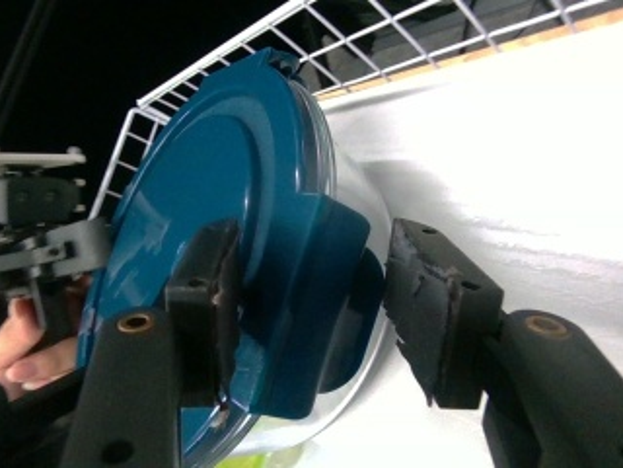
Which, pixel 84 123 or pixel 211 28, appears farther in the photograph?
pixel 211 28

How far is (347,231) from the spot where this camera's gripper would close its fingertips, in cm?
1.7

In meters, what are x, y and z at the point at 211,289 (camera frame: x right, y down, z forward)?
(-0.017, 0.009, 0.070)

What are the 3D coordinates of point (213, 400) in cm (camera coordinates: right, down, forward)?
(-1.8, 3.0, 7.5)

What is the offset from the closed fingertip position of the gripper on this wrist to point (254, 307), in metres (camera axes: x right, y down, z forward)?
(-0.012, 0.011, -0.014)

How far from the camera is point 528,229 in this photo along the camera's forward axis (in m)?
0.318

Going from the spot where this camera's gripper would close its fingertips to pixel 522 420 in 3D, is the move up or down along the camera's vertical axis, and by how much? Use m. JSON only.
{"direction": "down", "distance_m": 0.019}

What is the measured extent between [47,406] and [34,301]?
21.4 cm

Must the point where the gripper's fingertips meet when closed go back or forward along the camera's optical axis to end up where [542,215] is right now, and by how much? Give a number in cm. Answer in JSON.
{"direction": "forward", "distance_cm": 20.2}

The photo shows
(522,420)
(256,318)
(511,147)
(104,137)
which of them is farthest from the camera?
(104,137)

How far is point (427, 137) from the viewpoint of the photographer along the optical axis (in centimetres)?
42.1

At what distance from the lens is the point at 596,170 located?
30.3 centimetres

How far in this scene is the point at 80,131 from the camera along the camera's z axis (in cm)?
104.8

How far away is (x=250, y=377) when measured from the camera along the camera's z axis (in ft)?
0.310

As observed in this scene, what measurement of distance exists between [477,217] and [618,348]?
0.128 m

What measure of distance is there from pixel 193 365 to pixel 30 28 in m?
1.219

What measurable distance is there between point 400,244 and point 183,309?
0.051 meters

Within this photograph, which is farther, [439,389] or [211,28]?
[211,28]

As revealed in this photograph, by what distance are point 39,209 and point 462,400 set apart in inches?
11.00

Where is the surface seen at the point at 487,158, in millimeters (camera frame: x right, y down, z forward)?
(145, -62, 366)

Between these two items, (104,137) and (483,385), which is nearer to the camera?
(483,385)

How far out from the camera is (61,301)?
0.779ft

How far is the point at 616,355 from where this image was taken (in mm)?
259

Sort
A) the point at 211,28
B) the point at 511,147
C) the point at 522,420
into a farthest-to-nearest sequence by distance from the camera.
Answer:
1. the point at 211,28
2. the point at 511,147
3. the point at 522,420

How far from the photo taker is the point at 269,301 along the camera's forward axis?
96 mm

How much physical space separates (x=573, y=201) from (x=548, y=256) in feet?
0.135

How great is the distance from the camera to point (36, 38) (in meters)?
0.962
